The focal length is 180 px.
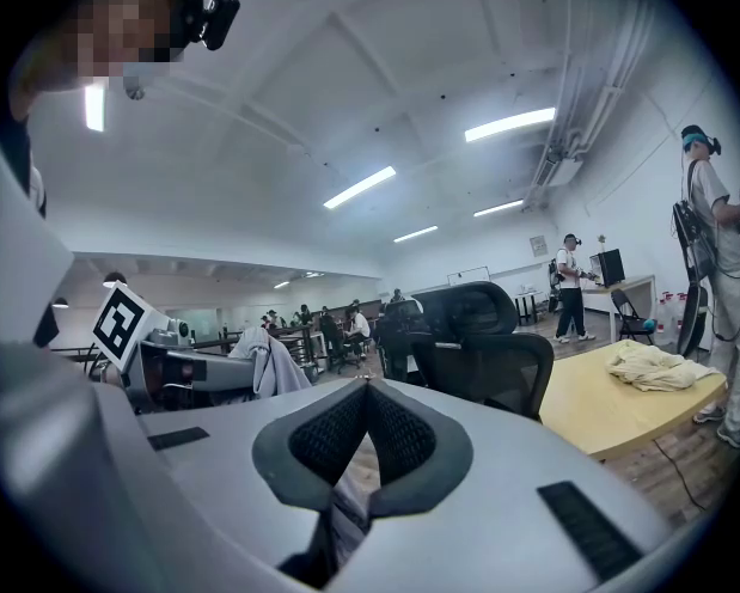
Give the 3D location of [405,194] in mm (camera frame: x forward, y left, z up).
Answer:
(3792, -834, 2359)

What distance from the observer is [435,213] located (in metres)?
4.76

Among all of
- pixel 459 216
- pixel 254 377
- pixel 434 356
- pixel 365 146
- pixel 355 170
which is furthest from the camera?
pixel 459 216

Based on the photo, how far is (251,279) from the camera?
535.6cm

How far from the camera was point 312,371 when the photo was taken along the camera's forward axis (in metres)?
2.95

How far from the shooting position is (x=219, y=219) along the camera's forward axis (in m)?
2.50

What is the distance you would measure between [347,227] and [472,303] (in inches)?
196.01

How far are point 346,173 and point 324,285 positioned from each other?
12.576 ft

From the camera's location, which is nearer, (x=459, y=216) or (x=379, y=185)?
(x=379, y=185)

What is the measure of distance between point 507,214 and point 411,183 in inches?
116.95

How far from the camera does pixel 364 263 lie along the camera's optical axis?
5.74 metres

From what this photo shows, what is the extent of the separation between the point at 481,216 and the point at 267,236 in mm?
5518

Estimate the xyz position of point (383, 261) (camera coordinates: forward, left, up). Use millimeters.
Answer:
(6296, -466, 1249)

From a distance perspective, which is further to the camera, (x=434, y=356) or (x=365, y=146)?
(x=365, y=146)

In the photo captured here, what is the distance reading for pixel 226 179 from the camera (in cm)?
233.9

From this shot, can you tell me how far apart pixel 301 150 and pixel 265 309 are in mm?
4987

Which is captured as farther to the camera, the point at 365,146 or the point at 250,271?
the point at 250,271

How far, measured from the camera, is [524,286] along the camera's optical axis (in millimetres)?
3952

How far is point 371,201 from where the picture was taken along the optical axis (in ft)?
12.95

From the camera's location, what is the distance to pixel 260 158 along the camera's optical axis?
2184 mm

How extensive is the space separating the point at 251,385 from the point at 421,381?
5.798 feet

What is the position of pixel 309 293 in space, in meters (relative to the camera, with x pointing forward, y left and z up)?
(5.910, 2.055, 0.096)

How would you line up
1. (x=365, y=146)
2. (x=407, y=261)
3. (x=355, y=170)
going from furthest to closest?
1. (x=407, y=261)
2. (x=355, y=170)
3. (x=365, y=146)
